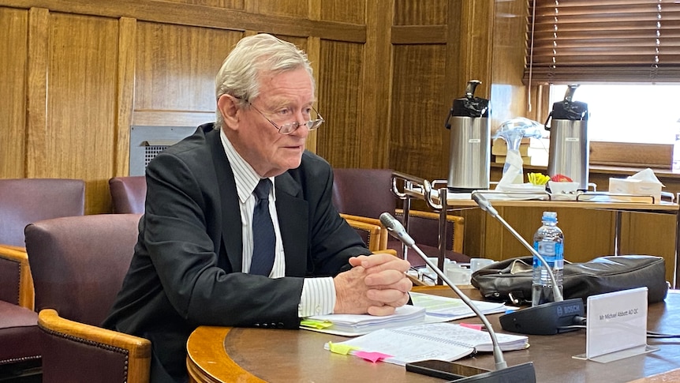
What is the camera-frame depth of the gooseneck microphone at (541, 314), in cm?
182.6
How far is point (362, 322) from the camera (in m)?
1.794
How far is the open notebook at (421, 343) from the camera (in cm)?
165.0
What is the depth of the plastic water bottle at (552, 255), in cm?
205.5
